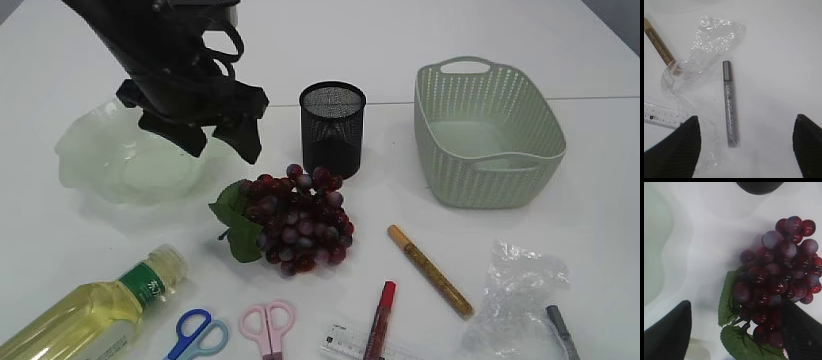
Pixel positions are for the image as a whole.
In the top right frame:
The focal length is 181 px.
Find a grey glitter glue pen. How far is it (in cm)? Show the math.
Position in the image: (728, 100)
Endpoints: (727, 60), (733, 147)
Size in the image = √((733 − 727)² + (147 − 60)²) = 87 px
Actual size ≈ 12.8 cm
Distance from the camera = focal length × actual size / size in the image = 181 × 12.8 / 87 = 26.6 cm
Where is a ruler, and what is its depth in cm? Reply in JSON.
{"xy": [654, 115], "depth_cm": 29.0}
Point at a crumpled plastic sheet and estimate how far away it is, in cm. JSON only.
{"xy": [707, 44], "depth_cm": 30.4}
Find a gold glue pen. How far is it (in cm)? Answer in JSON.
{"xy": [656, 39], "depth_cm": 30.6}
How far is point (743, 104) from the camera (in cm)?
27.7
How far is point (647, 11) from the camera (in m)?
0.333
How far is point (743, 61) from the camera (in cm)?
28.9
